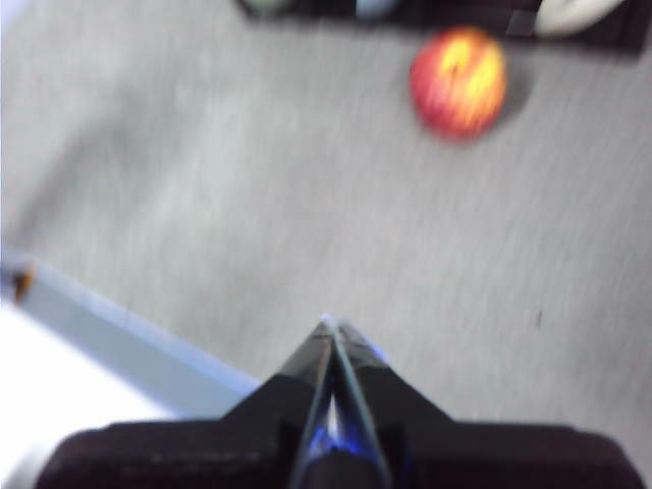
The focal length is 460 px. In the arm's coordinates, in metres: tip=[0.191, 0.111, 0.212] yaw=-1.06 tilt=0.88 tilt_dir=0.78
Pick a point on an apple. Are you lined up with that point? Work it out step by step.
Apple: pixel (459, 83)
Spot straight below the gripper: (425, 413)
Offset right in the picture: about 0.051 m
Offset up in the picture: about 0.213 m
Picture right, in the arm's axes = (cos(yaw), sin(yaw)) = (cos(-1.06), sin(-1.06)) = (0.489, -0.872)
Picture up, in the arm's axes = (-sin(yaw), cos(yaw)) = (0.872, 0.489)
Move = offset right * picture right + offset up * picture up = 0.051 * (0.489, -0.872) + 0.213 * (0.872, 0.489) = (0.211, 0.060) m
New position = tip + move = (0.191, 0.111) + (0.211, 0.060) = (0.402, 0.171) m
Distance to move = sqrt(0.211^2 + 0.060^2) = 0.219 m
Lined up (within 0.02 m)? 0.219 >= 0.02, so no
